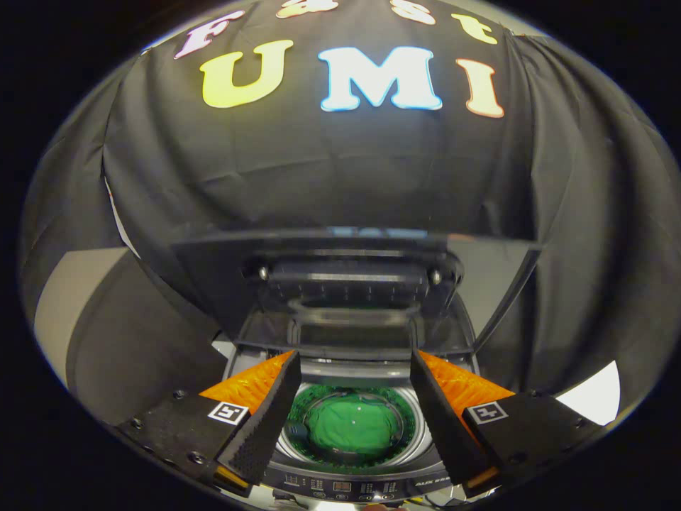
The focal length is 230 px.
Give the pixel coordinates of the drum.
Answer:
(422, 426)

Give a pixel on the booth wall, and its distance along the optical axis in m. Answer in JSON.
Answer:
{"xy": [355, 170], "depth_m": 0.662}

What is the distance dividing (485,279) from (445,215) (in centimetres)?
63.4

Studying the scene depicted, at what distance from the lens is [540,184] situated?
50.5cm

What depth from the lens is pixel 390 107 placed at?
0.54 m

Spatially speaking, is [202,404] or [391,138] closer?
[202,404]

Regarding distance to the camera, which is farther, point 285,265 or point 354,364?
point 354,364

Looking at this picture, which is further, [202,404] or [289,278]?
[289,278]

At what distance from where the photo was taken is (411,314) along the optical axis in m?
0.23

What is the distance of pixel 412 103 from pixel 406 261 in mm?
639

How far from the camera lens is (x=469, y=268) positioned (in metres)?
0.18

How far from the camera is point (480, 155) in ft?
2.01

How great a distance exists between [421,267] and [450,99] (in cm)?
70.1

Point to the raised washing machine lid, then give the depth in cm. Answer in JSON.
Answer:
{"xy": [355, 277], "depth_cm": 18.3}

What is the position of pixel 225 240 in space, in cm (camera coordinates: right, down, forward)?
(-10.5, -1.7, 19.3)

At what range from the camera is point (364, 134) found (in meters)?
0.59

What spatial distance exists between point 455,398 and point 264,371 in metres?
0.10

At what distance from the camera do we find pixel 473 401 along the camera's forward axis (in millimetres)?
70

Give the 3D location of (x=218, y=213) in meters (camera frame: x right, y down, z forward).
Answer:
(-0.431, -0.173, 0.730)

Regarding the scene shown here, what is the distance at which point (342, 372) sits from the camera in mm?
281
